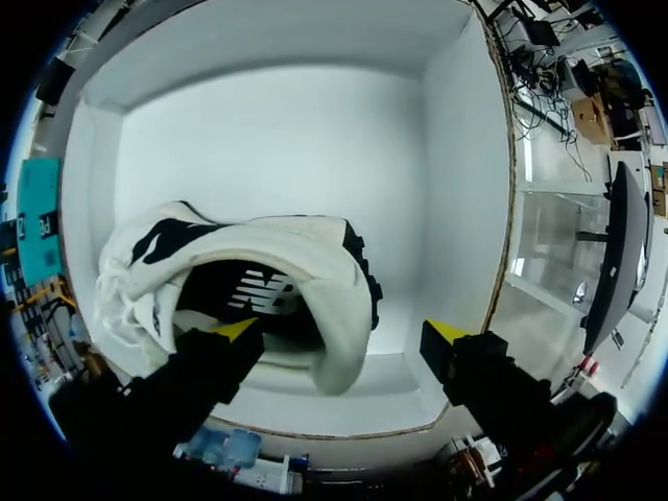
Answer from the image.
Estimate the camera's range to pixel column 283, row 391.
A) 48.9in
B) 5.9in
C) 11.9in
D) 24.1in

B

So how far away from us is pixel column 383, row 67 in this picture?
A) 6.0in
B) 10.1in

A

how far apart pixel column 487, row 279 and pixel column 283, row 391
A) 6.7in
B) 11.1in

A

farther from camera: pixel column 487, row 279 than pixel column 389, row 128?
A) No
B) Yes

A

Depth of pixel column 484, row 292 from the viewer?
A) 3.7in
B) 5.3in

A

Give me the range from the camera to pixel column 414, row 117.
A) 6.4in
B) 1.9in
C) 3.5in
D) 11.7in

A

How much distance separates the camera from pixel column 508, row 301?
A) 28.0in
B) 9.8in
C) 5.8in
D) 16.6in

B

